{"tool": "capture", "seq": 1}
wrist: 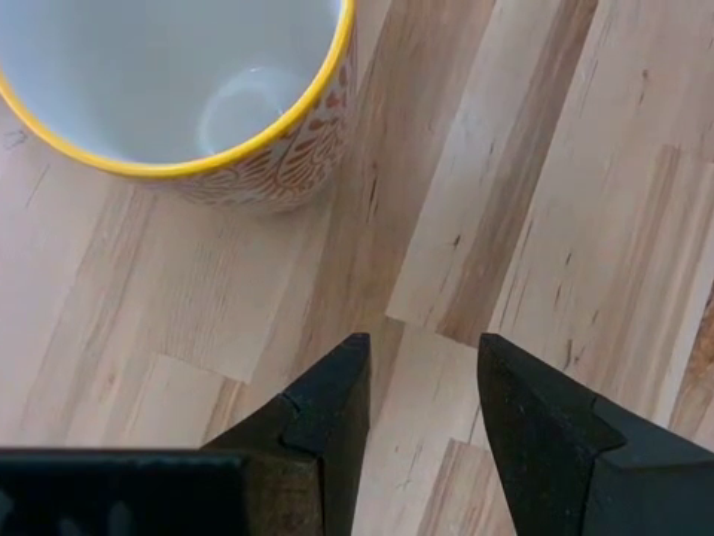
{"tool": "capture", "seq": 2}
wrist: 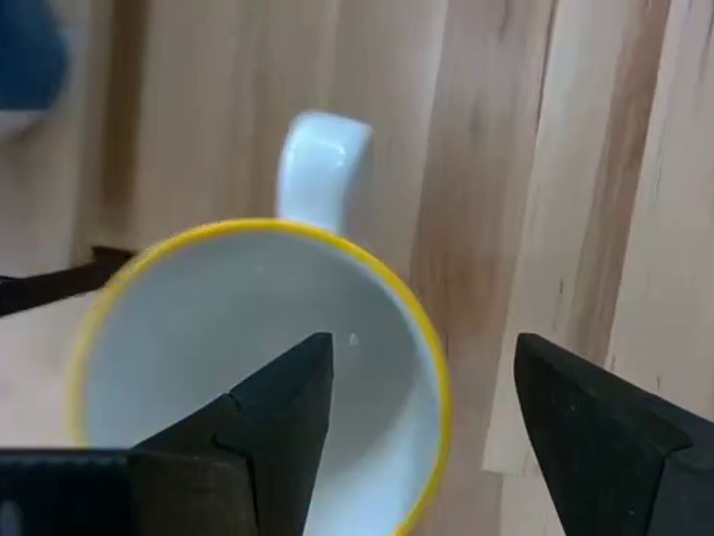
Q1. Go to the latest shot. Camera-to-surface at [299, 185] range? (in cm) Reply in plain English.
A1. Estimated at 11.0 cm.

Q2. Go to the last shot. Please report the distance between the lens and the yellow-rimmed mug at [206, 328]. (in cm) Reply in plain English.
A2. The depth is 11.5 cm.

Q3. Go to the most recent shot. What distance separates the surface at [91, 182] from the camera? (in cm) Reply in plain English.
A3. About 17.9 cm from the camera.

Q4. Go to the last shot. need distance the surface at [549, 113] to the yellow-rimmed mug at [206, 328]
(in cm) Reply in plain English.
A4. ~15.8 cm

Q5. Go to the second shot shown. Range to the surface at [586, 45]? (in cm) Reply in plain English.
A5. That's 18.9 cm.

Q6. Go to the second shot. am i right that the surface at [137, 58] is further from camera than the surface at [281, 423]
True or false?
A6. True

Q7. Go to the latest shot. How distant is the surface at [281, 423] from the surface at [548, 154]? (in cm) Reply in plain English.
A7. About 16.9 cm apart.

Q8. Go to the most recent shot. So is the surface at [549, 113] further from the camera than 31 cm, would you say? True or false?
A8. False

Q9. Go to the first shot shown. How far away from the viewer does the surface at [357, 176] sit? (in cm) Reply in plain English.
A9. Roughly 21.2 cm.

